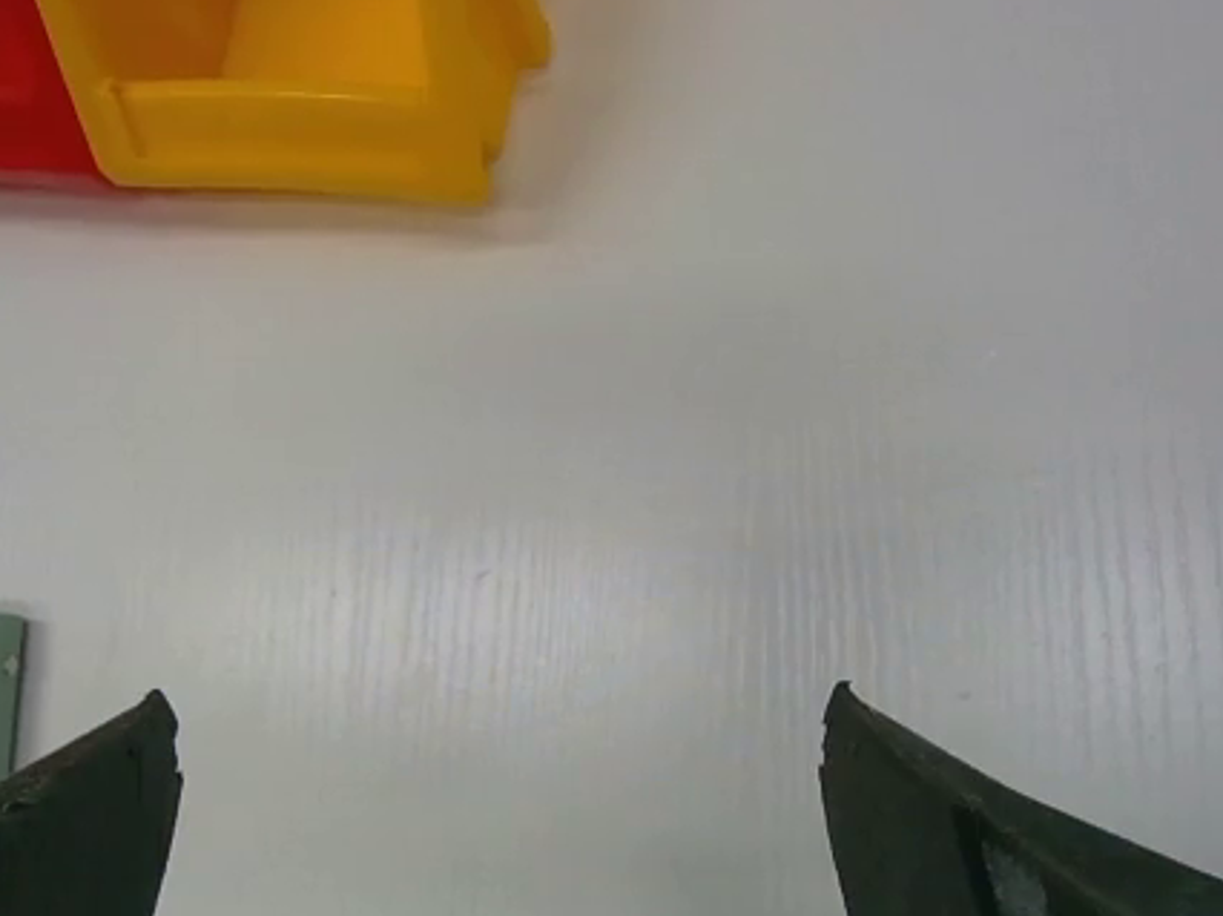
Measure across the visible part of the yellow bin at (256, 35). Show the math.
Physical span: about 13.3 cm
Opposite edges: (53, 44), (549, 44)
Span in pixels = 549 - 53 = 496 px
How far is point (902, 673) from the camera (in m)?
0.267
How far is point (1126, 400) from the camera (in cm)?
26.2
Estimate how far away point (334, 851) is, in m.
0.303
